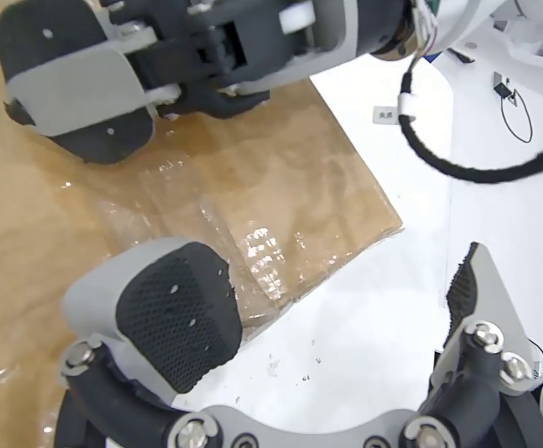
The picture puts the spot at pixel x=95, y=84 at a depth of 10.4 cm.
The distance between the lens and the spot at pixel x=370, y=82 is 49.9 cm.
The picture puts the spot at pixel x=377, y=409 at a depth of 30.7 cm.
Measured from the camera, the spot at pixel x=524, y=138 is 215.2 cm away.
